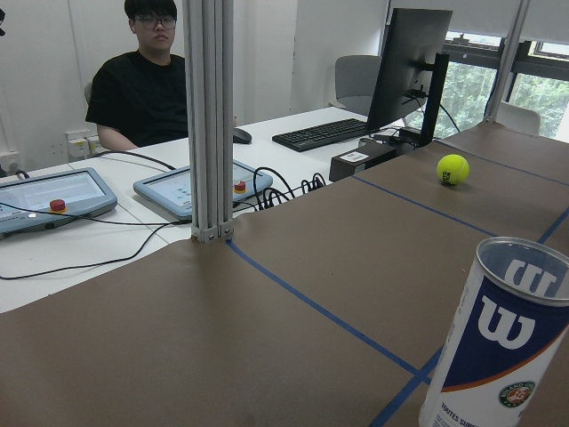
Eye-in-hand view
Q: Camera-to-pixel (38, 33) range? [feet]
A: 6.6 ft.
Q: Pixel (276, 143) is less than 10 ft from camera, true? Return a boolean.
A: True
Q: What is the distance between the camera and pixel (191, 21)? [feet]
A: 1.7 ft.
Q: From the camera, how far is pixel (37, 60)? [feet]
A: 6.8 ft.
Q: Under 3.3 ft from the camera, pixel (6, 156)? Return a boolean.
A: False
